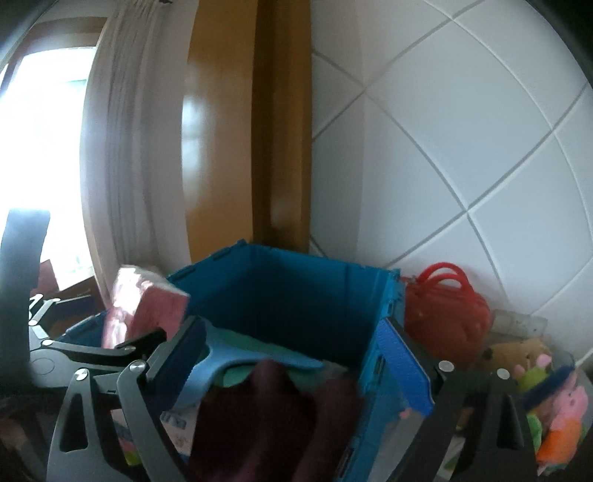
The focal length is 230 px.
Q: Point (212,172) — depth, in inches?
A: 23.2
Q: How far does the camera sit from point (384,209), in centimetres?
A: 55.7
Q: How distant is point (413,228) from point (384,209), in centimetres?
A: 9.1
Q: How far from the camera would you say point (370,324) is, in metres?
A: 0.489
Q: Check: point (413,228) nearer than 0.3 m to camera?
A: No.
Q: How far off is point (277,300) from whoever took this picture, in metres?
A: 0.593
